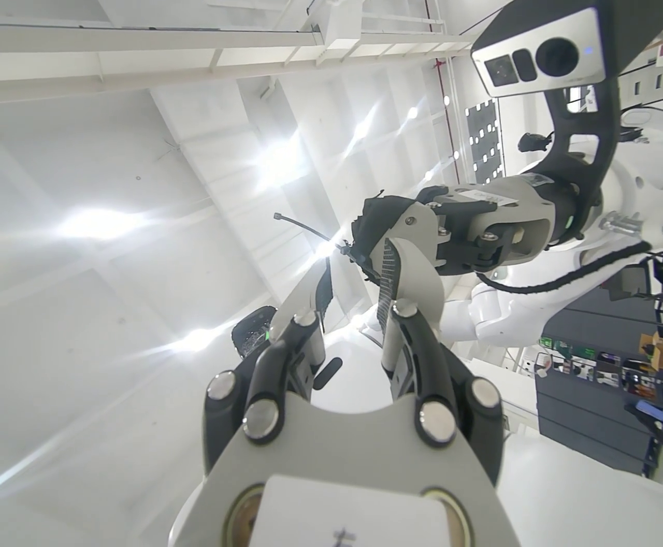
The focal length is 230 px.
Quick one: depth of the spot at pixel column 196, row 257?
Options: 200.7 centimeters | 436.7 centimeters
436.7 centimeters

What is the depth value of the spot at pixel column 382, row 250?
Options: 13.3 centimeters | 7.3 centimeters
13.3 centimeters

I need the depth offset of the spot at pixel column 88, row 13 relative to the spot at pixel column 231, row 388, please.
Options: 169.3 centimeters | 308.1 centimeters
308.1 centimeters

